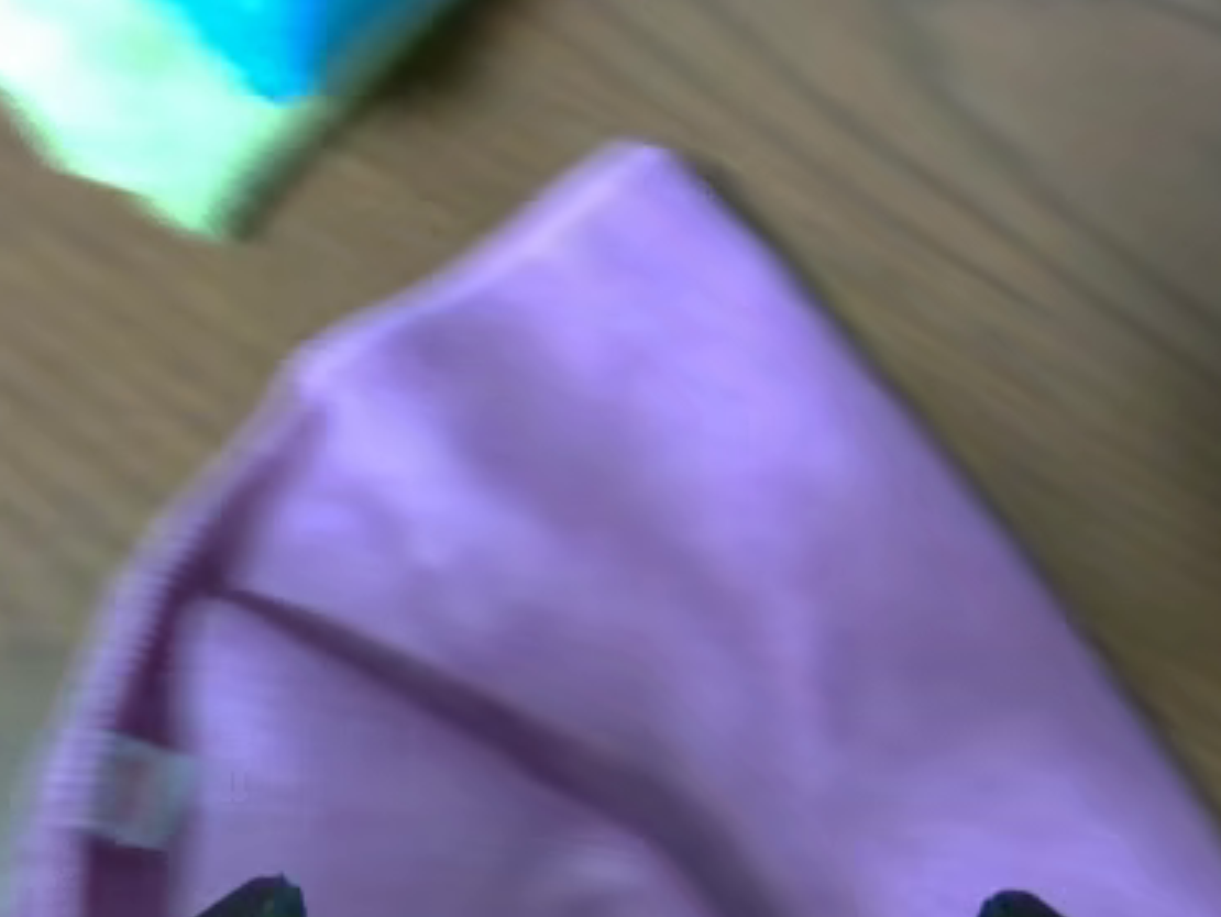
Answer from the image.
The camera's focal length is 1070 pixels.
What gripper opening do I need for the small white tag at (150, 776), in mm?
About 21 mm across.
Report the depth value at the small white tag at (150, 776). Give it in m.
It's about 0.233 m away.
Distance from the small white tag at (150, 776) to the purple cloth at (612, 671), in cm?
roughly 10.3 cm
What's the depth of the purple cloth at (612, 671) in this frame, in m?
That's 0.236 m.
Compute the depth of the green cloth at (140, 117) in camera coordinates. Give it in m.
That's 0.231 m.
